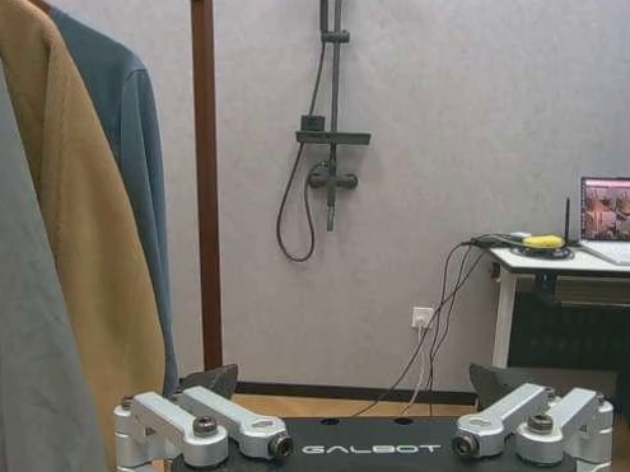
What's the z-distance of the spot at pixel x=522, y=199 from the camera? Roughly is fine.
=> That's 170 centimetres.
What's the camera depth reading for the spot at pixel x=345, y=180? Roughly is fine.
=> Somewhere near 169 centimetres.
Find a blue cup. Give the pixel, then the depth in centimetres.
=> I can't see the blue cup here.
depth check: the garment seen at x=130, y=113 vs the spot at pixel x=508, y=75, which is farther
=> It's the spot at pixel x=508, y=75.
